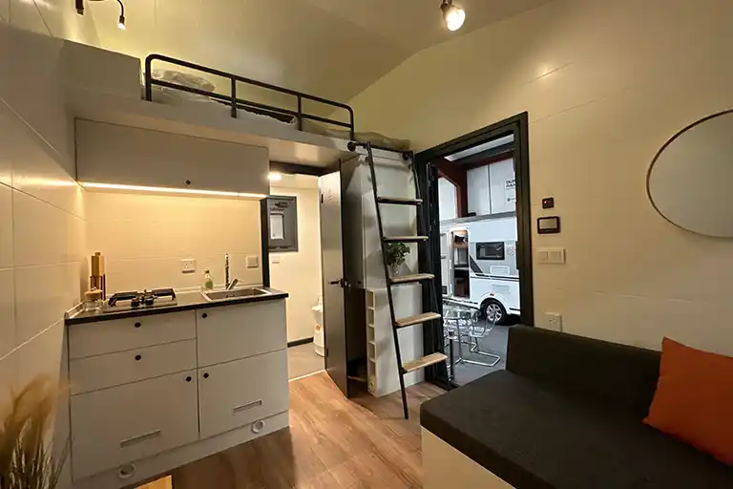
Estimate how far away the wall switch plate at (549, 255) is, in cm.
201.6
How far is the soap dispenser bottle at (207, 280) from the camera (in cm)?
258.6
